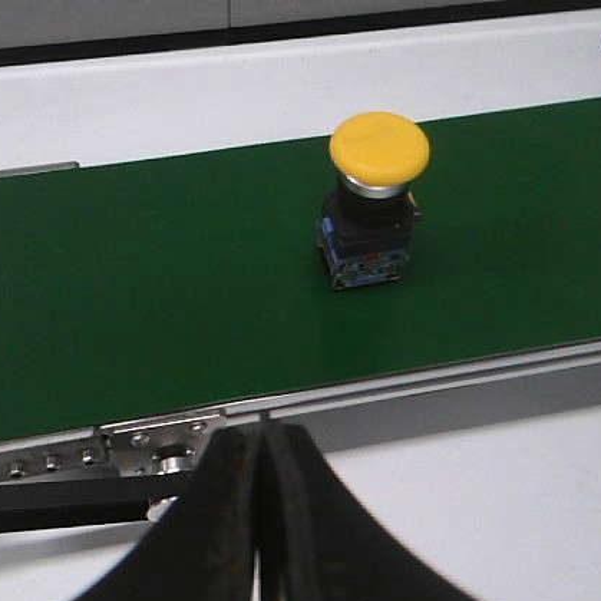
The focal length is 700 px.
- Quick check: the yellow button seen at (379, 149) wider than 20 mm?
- Yep
